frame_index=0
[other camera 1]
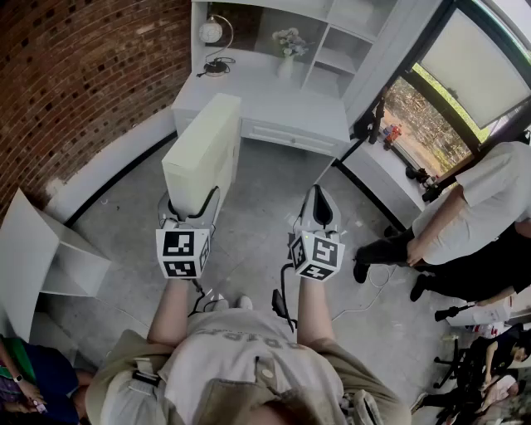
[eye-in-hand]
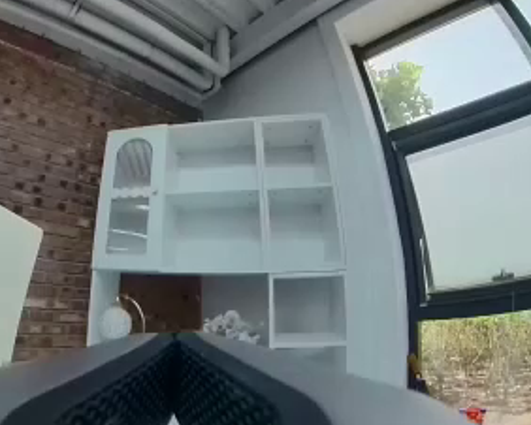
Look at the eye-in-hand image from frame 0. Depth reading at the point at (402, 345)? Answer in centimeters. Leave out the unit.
110.0
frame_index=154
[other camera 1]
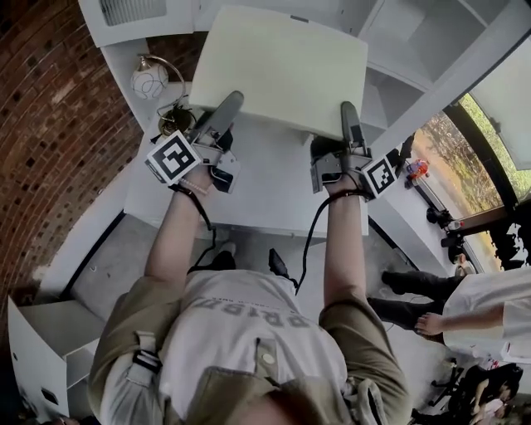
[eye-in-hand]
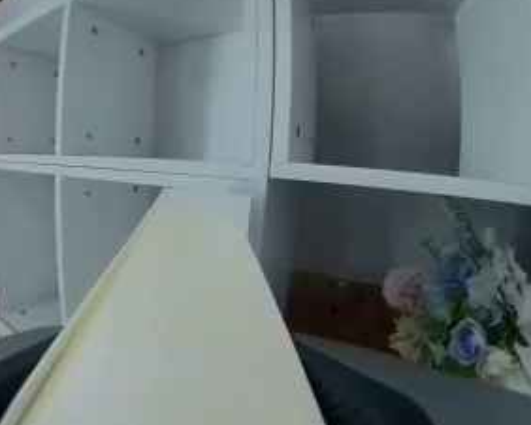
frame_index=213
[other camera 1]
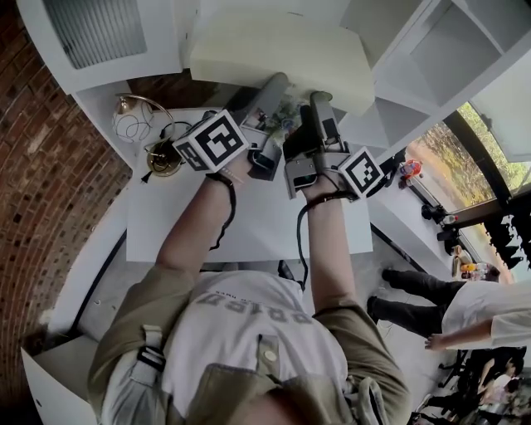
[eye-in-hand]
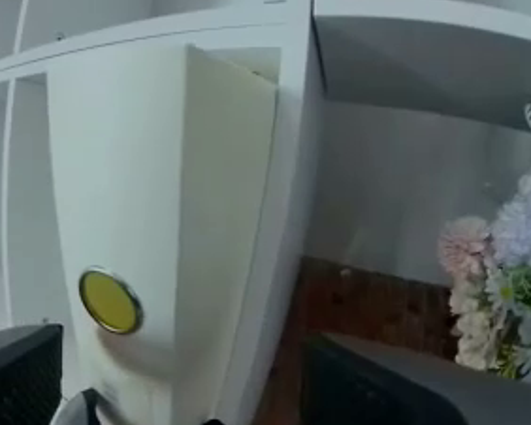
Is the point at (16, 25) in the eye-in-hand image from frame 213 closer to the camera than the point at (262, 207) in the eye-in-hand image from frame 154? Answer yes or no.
no
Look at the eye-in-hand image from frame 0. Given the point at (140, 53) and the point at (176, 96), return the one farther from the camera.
point at (176, 96)
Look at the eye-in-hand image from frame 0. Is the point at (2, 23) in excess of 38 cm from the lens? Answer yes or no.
yes
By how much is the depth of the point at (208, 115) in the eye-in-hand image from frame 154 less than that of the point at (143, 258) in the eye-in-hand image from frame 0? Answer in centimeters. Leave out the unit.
46.6
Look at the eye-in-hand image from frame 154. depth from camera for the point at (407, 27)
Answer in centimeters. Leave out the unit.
42.3
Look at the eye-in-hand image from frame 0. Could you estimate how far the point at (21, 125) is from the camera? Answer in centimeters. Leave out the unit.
95.2
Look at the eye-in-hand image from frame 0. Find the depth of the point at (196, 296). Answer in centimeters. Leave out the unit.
167.6
